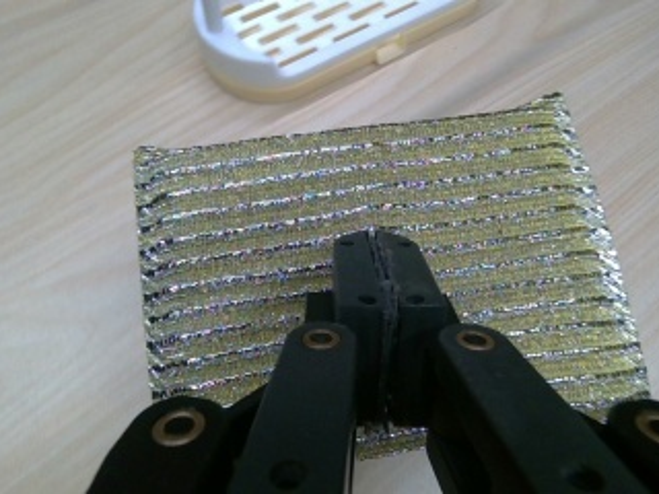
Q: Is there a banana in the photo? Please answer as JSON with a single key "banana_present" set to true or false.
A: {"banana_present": false}
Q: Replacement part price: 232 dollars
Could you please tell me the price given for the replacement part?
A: The replacement part is priced at 232 dollars.
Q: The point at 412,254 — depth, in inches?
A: Approx. 3.8 inches
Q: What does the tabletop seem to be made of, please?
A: The tabletop seems to be made of light-coloured wood or a wood-look laminate.
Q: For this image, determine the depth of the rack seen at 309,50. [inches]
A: Approx. 8.4 inches
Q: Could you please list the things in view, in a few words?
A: Striped scouring pad, slotted plastic dish, black gripper, table
